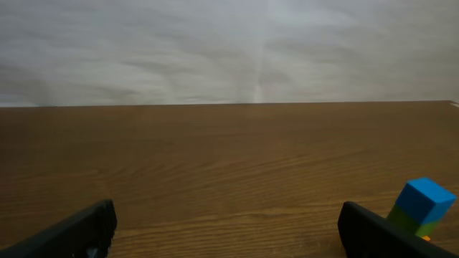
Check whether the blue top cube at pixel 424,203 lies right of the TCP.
yes
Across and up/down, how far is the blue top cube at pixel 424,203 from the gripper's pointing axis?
180 mm right; 84 mm down
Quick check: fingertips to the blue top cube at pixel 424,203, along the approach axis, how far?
103 mm
